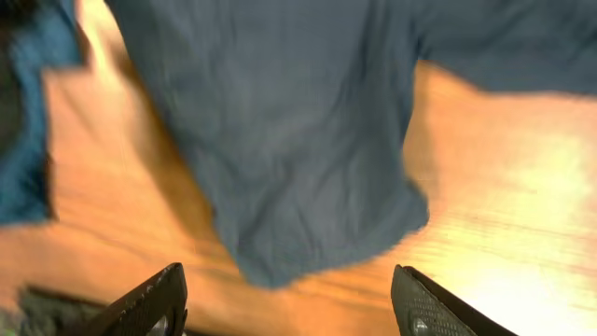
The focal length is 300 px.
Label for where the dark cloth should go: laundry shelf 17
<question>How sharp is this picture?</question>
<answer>Quite blurry</answer>
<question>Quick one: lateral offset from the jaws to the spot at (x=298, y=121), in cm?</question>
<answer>0.2 right</answer>
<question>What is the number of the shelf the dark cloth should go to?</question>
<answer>The dark cloth should go to shelf 17.</answer>
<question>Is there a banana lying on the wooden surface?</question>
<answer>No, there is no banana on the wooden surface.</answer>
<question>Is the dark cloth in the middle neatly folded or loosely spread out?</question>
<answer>Loosely spread out</answer>
